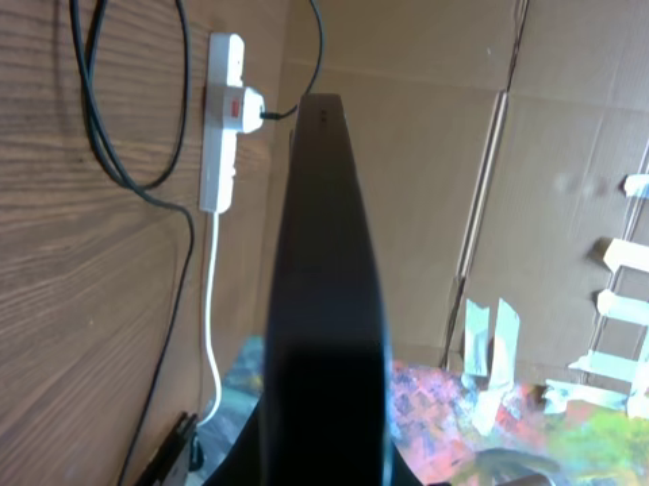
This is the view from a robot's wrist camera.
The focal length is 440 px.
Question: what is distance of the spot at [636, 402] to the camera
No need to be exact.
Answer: 96 cm

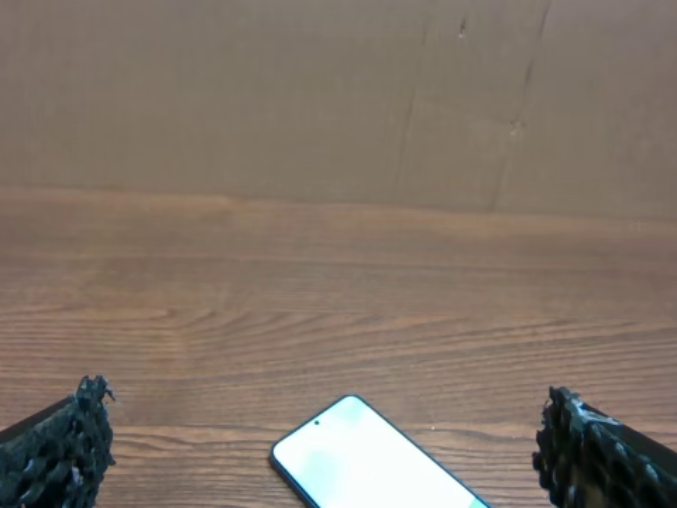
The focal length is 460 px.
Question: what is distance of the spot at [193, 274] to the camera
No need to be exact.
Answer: 44 cm

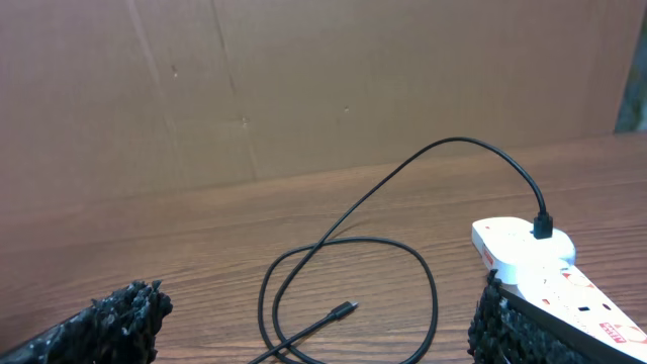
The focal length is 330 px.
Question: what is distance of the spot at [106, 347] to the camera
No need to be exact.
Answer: 7 cm

